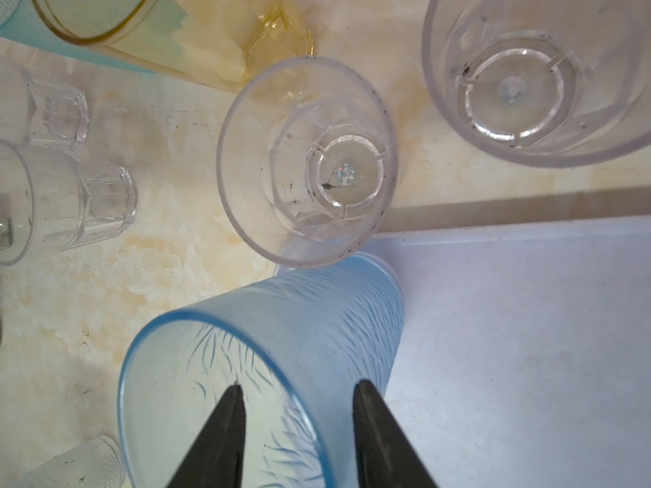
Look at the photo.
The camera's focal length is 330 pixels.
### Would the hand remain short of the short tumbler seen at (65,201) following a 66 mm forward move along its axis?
yes

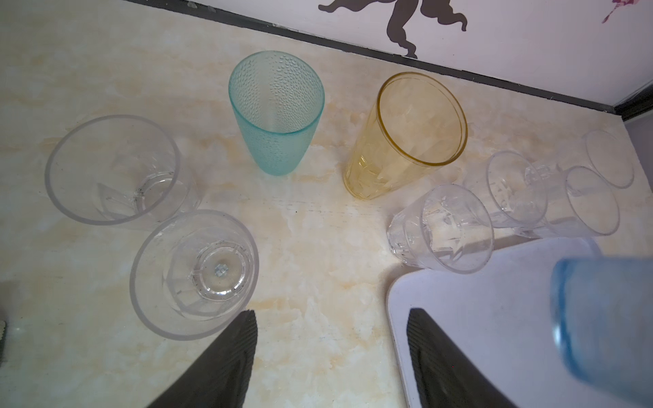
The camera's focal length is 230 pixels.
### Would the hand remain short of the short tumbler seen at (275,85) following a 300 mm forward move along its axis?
no

